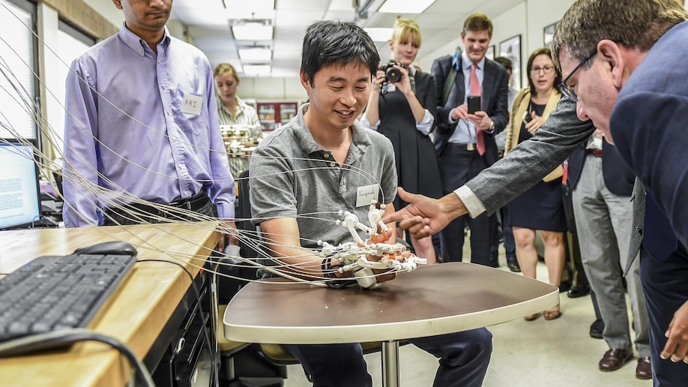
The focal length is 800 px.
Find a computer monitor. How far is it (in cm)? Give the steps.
Position in the image: (16, 184)
Edge pixels: (12, 141), (17, 226)
Apparent span = √((17 − 12)² + (226 − 141)²) = 85 px
Real span ≈ 29.7 cm
Depth = focal length × real span / apparent span = 800 × 29.7 / 85 = 279.5 cm
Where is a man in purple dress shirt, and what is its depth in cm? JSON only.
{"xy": [144, 114], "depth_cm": 245.6}
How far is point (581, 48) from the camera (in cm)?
154.2
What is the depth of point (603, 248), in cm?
331.5
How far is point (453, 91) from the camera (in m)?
3.847
